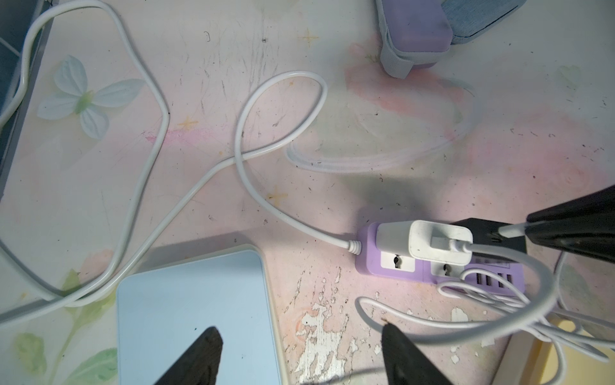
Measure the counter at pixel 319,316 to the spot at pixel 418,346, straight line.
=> The real-world distance between the counter at pixel 319,316 and the spot at pixel 418,346 is approximately 10.6 centimeters.
